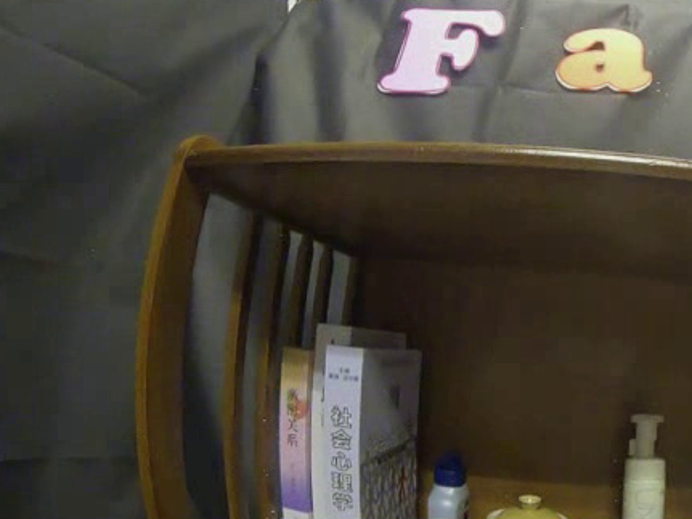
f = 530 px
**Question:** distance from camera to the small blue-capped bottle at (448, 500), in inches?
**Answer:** 16.6

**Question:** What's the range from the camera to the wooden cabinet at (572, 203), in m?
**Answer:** 0.296

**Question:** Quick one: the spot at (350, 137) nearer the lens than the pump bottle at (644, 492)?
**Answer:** no

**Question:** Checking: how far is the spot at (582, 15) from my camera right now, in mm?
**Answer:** 1113

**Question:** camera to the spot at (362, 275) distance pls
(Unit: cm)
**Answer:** 63.3

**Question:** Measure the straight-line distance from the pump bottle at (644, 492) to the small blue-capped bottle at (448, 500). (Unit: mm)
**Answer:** 189

